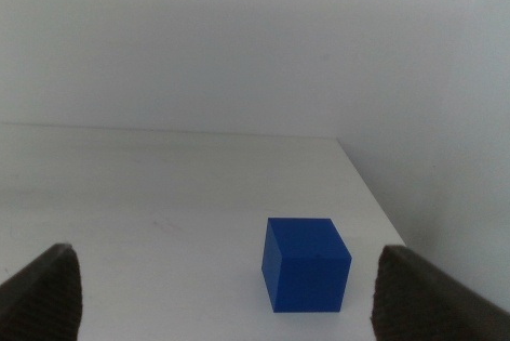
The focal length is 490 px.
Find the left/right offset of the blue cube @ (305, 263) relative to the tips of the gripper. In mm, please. right: 63mm
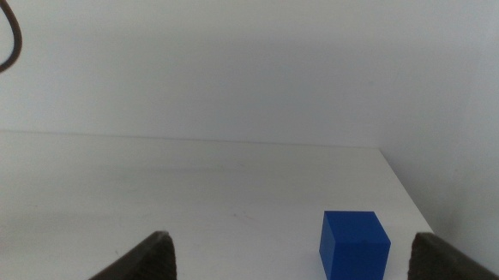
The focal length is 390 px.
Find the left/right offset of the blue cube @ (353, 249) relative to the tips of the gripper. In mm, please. right: 63mm
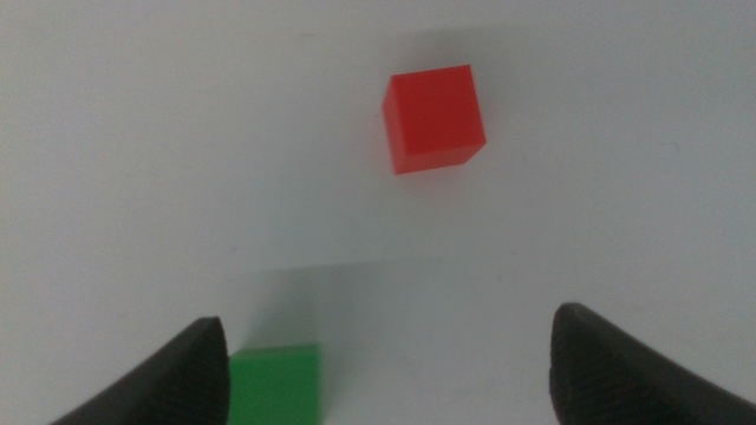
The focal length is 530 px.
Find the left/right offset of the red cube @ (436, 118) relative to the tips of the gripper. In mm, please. right: 30mm
